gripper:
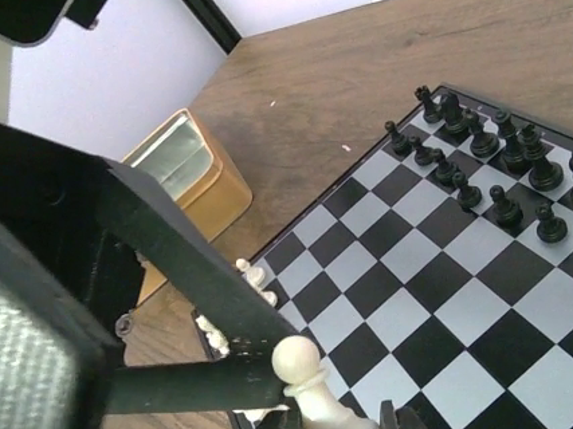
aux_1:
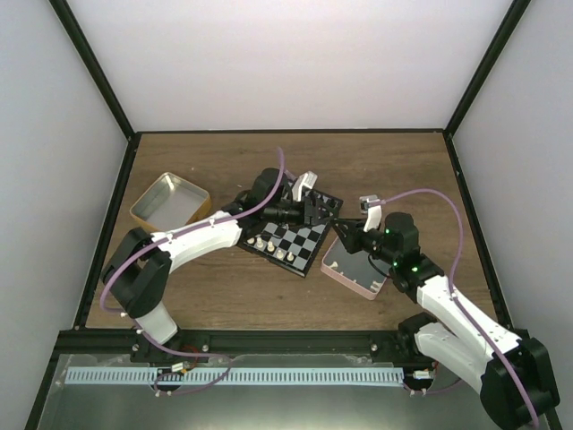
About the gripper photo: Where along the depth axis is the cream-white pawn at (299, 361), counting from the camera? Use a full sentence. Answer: The distance from the camera to the cream-white pawn at (299, 361) is 0.091 meters.
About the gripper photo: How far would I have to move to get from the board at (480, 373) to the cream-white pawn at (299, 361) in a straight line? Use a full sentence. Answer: A string stretched from the board at (480, 373) to the cream-white pawn at (299, 361) would measure 0.193 meters.
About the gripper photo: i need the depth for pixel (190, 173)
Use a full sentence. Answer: Judging by eye, pixel (190, 173) is 0.654 meters from the camera.
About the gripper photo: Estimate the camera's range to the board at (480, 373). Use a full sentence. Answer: The distance between the lens and the board at (480, 373) is 0.250 meters.
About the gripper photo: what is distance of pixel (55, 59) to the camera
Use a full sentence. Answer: Pixel (55, 59) is at a depth of 0.751 meters.
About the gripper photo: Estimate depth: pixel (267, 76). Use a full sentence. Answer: Looking through the camera, pixel (267, 76) is about 0.698 meters away.
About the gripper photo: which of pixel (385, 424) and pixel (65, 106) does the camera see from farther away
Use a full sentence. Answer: Of pixel (385, 424) and pixel (65, 106), the more distant from the viewpoint is pixel (65, 106).
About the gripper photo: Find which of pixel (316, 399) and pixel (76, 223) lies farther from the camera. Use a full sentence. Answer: Measured from the camera, the farther of pixel (316, 399) and pixel (76, 223) is pixel (76, 223).
